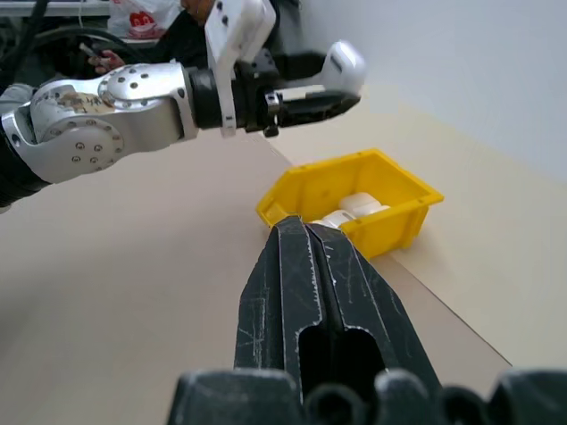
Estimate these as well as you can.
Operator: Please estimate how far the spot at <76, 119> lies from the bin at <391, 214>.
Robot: They're about 283 millimetres apart.
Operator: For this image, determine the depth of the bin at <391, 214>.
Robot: Depth: 352 millimetres.
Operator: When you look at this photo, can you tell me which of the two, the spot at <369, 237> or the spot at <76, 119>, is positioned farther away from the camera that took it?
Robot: That's the spot at <369, 237>.
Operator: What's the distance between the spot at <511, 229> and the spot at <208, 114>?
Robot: About 427 millimetres, straight-line.
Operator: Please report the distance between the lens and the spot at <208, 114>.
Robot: 278 millimetres, roughly.
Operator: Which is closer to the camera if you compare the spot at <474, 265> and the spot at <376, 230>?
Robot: I'd say the spot at <376, 230>.
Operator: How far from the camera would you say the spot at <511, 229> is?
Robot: Estimated at 472 millimetres.
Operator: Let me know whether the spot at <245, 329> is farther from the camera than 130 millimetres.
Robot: No
